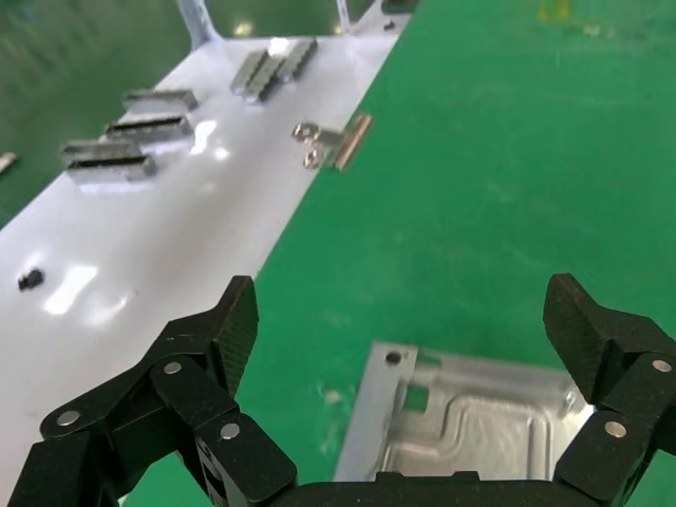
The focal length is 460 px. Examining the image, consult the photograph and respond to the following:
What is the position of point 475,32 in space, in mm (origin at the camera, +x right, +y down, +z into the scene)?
(139, -222, 454)

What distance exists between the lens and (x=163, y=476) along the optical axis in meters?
0.238

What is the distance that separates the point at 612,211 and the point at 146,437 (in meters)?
0.284

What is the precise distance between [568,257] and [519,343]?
67mm

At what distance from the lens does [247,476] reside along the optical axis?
0.254 ft

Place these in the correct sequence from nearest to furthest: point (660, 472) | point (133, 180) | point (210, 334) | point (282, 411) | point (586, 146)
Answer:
point (210, 334)
point (660, 472)
point (282, 411)
point (586, 146)
point (133, 180)

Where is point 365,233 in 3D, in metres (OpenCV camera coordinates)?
(0.019, -0.013, 0.313)

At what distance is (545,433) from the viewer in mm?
203

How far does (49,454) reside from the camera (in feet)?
0.281

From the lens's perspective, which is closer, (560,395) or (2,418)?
(560,395)

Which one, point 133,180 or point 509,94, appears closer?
point 509,94

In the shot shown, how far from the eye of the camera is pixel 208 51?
0.709 metres

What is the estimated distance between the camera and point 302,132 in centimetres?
53.0

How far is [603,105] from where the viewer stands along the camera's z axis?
0.344m

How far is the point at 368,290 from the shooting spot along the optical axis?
281 millimetres

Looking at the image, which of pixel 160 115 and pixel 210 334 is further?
pixel 160 115

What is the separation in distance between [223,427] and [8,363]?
38.1cm

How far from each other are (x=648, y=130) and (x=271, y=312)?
293 mm

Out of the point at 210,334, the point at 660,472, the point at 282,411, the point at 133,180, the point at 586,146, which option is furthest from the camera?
the point at 133,180

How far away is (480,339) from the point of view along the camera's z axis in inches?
9.56

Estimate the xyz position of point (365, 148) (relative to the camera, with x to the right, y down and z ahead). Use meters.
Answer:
(0.023, -0.085, 0.373)

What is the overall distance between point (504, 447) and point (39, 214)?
509 millimetres

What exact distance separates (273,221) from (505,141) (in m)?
0.217
